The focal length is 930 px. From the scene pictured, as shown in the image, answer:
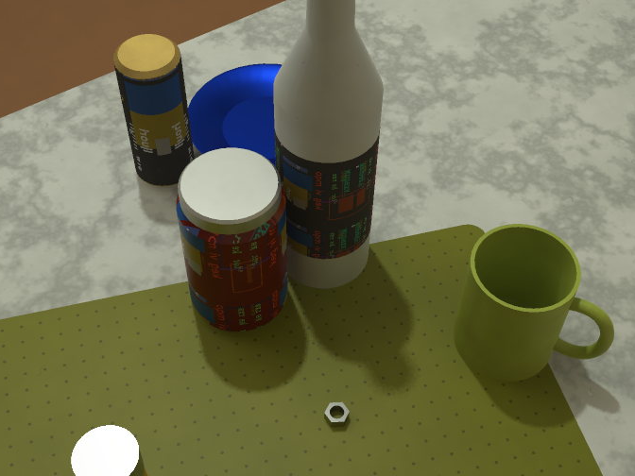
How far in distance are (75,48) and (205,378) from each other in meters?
1.47

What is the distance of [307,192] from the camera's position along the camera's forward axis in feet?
2.20

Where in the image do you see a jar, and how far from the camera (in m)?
(233,238), 0.639 m

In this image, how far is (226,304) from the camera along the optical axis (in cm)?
69.7

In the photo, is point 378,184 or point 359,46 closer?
point 359,46

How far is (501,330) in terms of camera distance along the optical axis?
2.159ft

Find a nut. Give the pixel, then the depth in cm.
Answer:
(338, 408), 68.7 cm

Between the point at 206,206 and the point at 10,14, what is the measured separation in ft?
5.37

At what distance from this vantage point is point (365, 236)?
0.73 meters

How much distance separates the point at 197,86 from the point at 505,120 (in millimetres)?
301

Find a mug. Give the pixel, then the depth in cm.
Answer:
(523, 281), 72.9 cm

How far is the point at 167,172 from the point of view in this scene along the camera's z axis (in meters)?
0.81

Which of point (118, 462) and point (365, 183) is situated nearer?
point (118, 462)

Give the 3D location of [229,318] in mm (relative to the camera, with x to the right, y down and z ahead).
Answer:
(-68, 62, 712)

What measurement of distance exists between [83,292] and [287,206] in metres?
0.19

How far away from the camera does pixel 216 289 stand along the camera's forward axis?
26.94 inches

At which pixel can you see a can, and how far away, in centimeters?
[155, 107], 74.8 centimeters

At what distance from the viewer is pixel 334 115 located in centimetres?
61.1

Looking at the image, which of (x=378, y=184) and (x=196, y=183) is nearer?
(x=196, y=183)

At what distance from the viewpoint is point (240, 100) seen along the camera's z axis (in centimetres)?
89.1

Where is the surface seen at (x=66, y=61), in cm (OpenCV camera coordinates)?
(-53.4, -37.5, 198.2)
